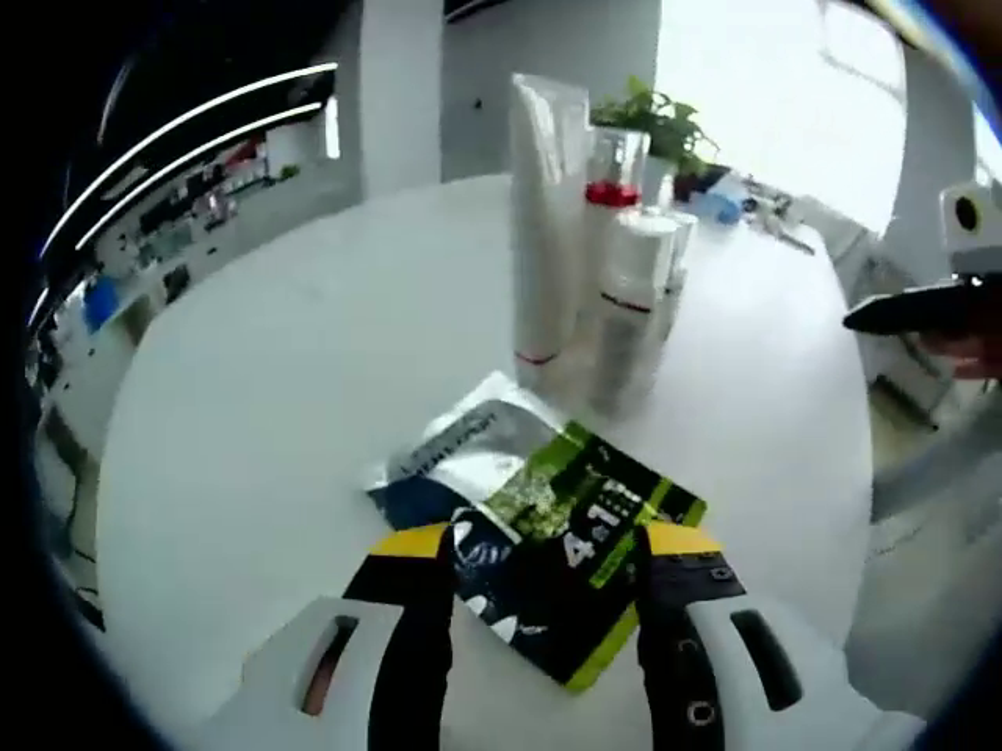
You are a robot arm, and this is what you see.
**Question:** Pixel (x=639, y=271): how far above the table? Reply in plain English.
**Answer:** Relative to the table, the height of pixel (x=639, y=271) is 0.098 m.

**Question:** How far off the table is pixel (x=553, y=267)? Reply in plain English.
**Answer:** Pixel (x=553, y=267) is 0.090 m above the table.

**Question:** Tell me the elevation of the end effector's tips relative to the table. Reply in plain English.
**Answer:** To bring its tips level with the table, the hand must descend 0.035 m.

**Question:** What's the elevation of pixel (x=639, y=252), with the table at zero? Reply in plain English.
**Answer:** Relative to the table, the height of pixel (x=639, y=252) is 0.107 m.

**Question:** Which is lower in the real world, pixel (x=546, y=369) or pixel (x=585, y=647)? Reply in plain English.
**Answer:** The one that's lower is pixel (x=585, y=647).

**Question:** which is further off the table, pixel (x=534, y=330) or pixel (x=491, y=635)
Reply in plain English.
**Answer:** The one that's higher is pixel (x=534, y=330).

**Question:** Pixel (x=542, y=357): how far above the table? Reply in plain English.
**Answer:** Measured up from the table, pixel (x=542, y=357) is at 0.035 m.

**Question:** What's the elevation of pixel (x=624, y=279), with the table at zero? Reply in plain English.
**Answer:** Relative to the table, the height of pixel (x=624, y=279) is 0.092 m.

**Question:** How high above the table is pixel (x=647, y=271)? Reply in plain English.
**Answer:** Measured up from the table, pixel (x=647, y=271) is at 0.098 m.

